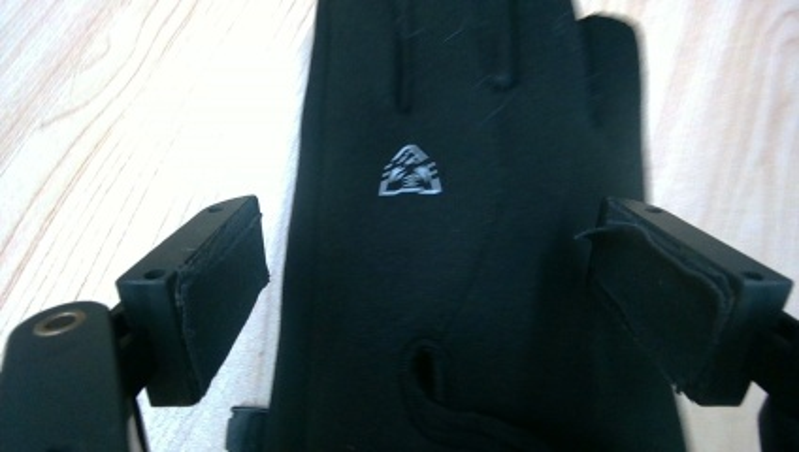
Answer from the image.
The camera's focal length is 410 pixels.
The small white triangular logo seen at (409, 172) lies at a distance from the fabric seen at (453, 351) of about 49 mm.
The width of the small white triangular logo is 14 mm.
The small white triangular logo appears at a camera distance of 114 mm.
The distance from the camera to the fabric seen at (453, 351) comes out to 97 mm.
